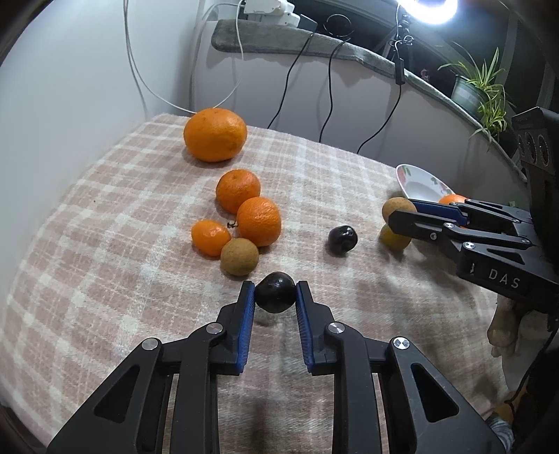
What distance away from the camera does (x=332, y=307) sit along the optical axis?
0.468ft

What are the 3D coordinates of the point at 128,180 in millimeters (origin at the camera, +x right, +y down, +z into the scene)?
(-156, -56, 186)

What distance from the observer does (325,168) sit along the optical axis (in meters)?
0.268

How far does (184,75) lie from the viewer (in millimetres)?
357

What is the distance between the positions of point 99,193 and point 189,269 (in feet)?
0.466

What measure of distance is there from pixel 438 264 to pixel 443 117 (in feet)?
1.494

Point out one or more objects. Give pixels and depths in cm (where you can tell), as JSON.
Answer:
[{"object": "big orange", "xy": [215, 134], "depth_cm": 19.8}, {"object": "brown fruit", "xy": [393, 207], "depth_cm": 14.9}, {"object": "small dark round fruit", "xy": [274, 292], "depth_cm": 10.8}, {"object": "potted plant", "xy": [478, 87]}]

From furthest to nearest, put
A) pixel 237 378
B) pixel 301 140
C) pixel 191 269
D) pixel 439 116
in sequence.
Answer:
pixel 439 116, pixel 301 140, pixel 191 269, pixel 237 378

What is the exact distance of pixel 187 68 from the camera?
355mm

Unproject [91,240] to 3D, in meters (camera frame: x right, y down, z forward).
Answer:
(-0.153, 0.007, 0.129)

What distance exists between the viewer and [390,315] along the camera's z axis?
14.5 cm

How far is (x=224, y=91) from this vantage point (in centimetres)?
41.9

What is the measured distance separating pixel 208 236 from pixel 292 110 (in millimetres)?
431

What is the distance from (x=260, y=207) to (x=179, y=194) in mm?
88

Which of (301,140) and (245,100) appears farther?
(245,100)

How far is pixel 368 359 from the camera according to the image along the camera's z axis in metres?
0.058

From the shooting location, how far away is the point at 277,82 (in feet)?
1.308

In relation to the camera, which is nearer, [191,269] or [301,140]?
[191,269]
